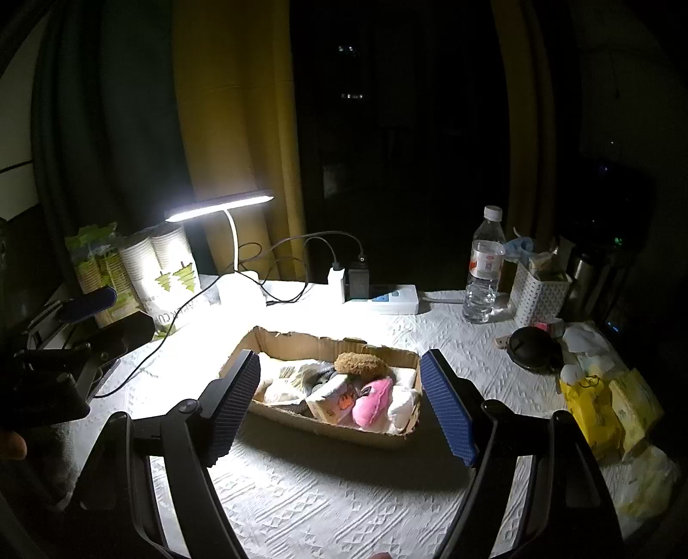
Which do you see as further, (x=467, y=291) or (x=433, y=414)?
(x=467, y=291)

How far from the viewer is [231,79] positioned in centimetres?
43.3

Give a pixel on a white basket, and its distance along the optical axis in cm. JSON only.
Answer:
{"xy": [538, 293], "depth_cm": 39.1}

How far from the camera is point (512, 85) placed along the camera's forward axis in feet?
1.913

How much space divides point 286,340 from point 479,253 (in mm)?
352

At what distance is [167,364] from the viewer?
0.406 m

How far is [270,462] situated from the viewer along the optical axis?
0.274 m

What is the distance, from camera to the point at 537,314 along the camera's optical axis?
0.411 metres

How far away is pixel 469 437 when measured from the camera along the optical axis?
0.065 metres

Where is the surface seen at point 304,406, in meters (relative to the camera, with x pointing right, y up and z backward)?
(-0.047, -0.163, -0.315)

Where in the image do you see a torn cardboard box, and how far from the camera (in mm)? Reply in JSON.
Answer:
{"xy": [301, 342], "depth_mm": 394}

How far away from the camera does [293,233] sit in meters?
0.698

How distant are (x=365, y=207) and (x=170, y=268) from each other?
20.56 inches

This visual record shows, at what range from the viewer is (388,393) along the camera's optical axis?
1.010ft

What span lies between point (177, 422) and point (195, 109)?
2.103ft

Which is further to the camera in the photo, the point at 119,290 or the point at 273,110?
the point at 273,110

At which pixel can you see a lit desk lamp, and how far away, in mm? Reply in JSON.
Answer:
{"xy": [219, 207], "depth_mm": 328}

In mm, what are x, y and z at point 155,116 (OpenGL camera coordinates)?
(-468, 416, -446)

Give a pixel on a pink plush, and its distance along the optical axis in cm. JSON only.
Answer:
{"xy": [372, 402], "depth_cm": 29.5}

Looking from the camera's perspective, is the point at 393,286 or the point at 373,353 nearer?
the point at 373,353

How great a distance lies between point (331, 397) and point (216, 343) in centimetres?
28.0

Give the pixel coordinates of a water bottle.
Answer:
(486, 267)
